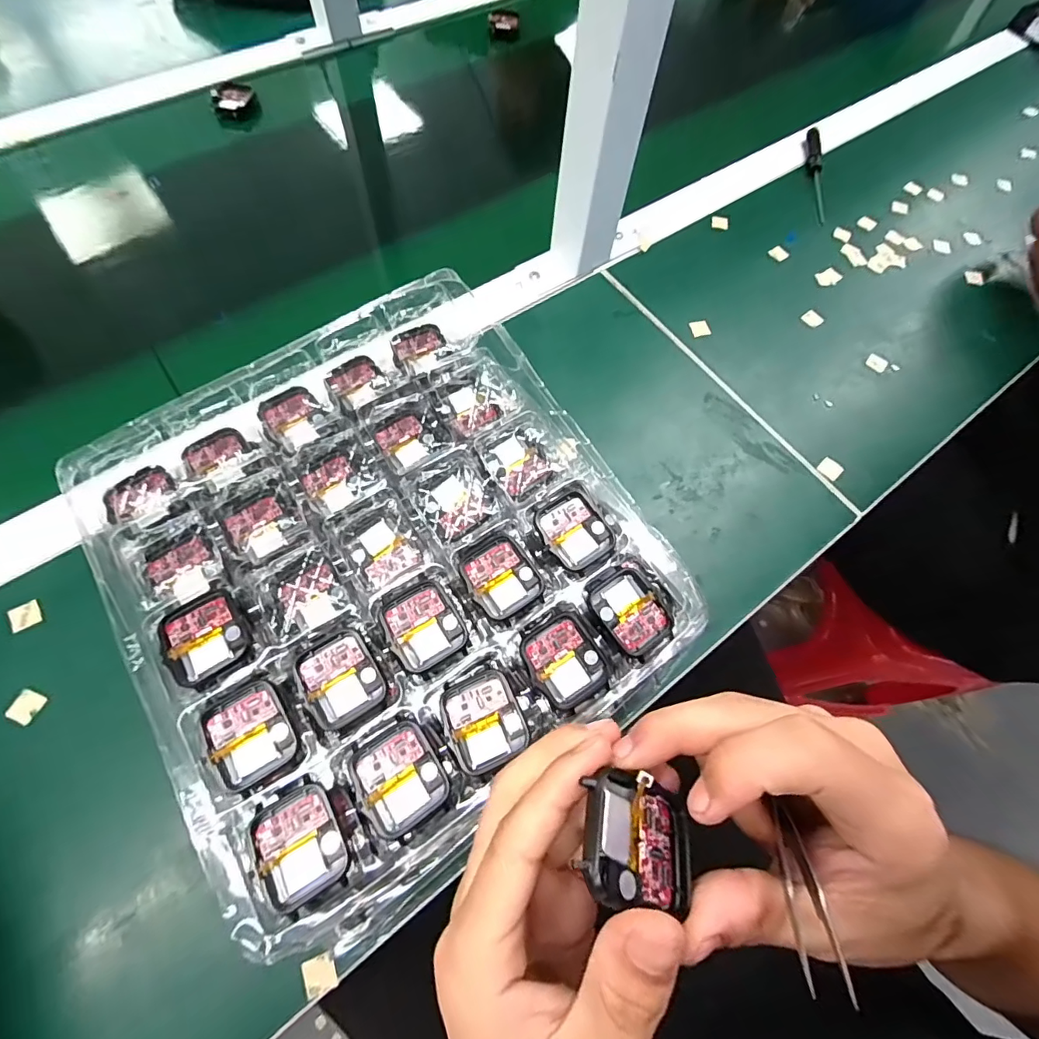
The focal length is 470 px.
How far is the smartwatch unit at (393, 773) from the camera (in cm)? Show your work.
Edge pixels: (371, 742), (424, 820)
Physical size ≈ 4.5 cm
Size in the image = √((424 − 371)² + (820 − 742)²) = 94 px
Distance = focal length × physical size / size in the image = 470 × 4.5 / 94 = 22.5 cm
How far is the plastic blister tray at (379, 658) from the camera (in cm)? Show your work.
Edge pixels: (126, 422), (384, 937)
Physical size ≈ 32.7 cm
Size in the image = √((384 − 126)² + (937 − 422)²) = 576 px
Distance = focal length × physical size / size in the image = 470 × 32.7 / 576 = 26.7 cm
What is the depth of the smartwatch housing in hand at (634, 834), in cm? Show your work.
Edge pixels: (616, 768), (616, 912)
Physical size ≈ 4.8 cm
Size in the image = 912 − 768 = 144 px
Distance = focal length × physical size / size in the image = 470 × 4.8 / 144 = 15.7 cm
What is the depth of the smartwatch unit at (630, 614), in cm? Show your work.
Edge pixels: (594, 582), (652, 652)
Physical size ≈ 5.1 cm
Size in the image = √((652 − 594)² + (652 − 582)²) = 91 px
Distance = focal length × physical size / size in the image = 470 × 5.1 / 91 = 26.3 cm
